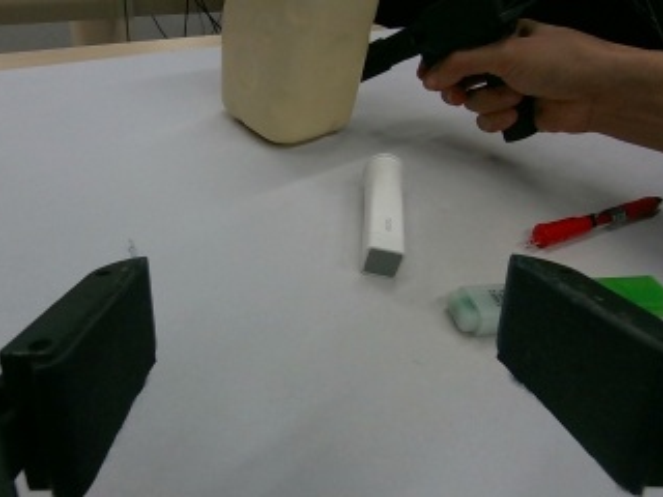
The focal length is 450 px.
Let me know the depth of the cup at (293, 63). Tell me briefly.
About 11.0 inches from the camera.

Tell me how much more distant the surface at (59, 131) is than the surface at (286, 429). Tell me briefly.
Something like 4.8 inches.

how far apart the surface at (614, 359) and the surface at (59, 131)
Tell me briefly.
Looks like 12.9 inches.

